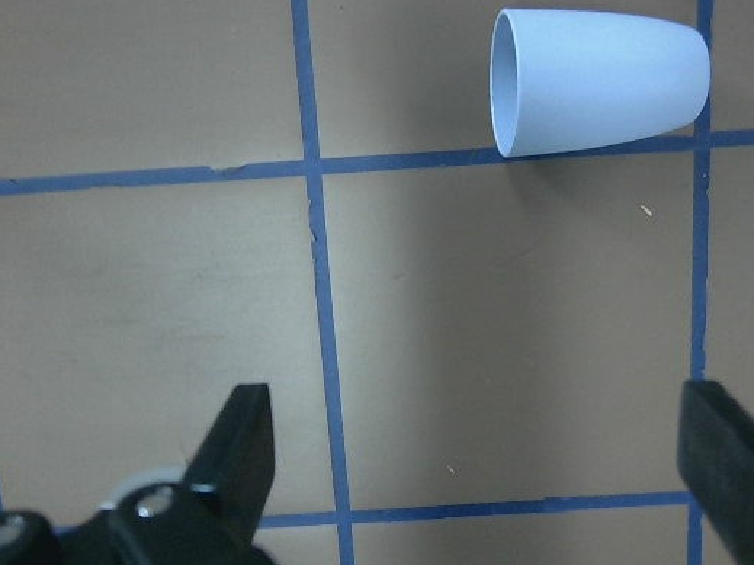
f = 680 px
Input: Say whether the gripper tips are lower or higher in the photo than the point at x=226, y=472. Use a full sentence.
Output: In the photo, the gripper tips appear higher than the point at x=226, y=472.
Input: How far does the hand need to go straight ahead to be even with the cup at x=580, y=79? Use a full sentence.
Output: Along the tool axis, the cup at x=580, y=79 sits beyond the tool tip by 19.9 cm.
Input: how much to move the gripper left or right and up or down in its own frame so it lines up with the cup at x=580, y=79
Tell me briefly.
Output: It's 6.1 cm right and 7.6 cm up.
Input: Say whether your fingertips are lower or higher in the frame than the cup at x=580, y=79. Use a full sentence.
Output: The fingertips are lower in the frame.
